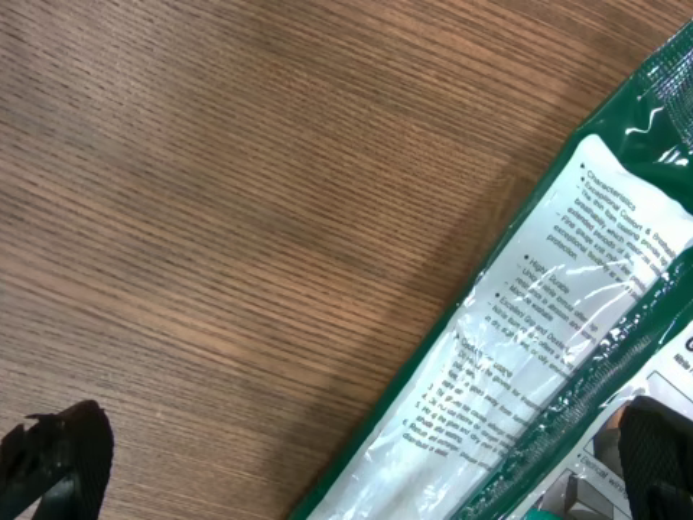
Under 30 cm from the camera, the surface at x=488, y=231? yes
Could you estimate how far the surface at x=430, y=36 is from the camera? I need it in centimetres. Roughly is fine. 15 cm
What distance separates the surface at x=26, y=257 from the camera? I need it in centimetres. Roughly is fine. 15 cm
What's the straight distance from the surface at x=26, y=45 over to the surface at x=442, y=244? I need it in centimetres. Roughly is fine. 14 cm
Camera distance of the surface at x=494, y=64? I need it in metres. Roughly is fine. 0.15 m
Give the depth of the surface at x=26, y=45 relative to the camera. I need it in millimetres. 143 mm
